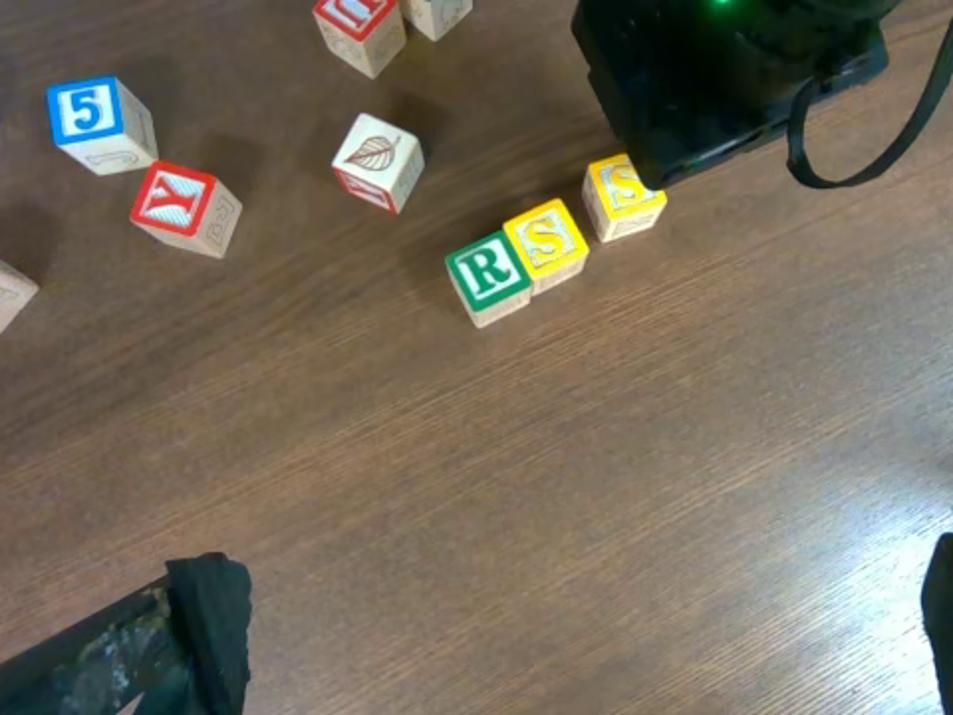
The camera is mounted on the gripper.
The approach-axis offset between the TCP and the blue-lettered cube @ 100,118 is 23.6 centimetres.
Getting the TCP in line with the yellow-faced cube @ 626,207 takes 2.8 centimetres right and 0.3 centimetres up.
Seen from the hand camera, aiming at the blue-lettered cube @ 100,118 calls for a shift up.
The distance separating the green-lettered cube @ 483,267 from the fingertips is 21.1 centimetres.
In the gripper's forward direction, the gap from the tips to the yellow-faced cube @ 626,207 measures 23.1 centimetres.
For alignment with the blue-lettered cube @ 100,118, the direction of travel is left.
